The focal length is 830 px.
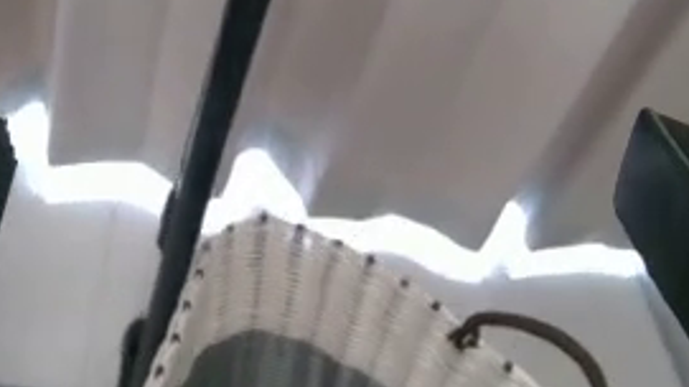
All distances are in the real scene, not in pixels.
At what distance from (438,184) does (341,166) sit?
161 mm

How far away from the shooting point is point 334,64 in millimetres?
1128

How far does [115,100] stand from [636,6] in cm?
71.6

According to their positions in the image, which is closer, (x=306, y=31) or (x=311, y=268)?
(x=311, y=268)

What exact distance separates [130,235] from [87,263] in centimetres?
7.6

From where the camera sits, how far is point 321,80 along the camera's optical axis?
45.14 inches

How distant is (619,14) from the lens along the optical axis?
1.097 meters

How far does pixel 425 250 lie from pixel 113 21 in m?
0.628

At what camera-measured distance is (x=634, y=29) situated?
1129mm

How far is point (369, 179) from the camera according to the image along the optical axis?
4.262 feet

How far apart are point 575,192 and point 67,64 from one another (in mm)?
814

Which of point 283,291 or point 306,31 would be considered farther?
point 306,31

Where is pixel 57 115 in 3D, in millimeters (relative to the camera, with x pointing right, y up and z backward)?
(-417, 112, -1143)

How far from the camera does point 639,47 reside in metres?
1.152

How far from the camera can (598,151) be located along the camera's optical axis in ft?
4.241

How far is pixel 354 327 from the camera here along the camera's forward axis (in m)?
0.782

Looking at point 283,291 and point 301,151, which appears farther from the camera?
point 301,151

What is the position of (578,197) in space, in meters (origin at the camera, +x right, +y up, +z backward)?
(0.372, -0.004, -1.368)

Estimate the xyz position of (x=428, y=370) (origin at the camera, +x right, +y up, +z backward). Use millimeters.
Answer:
(73, -158, -754)

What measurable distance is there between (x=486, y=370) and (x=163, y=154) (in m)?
0.673

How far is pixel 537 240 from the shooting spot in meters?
1.444
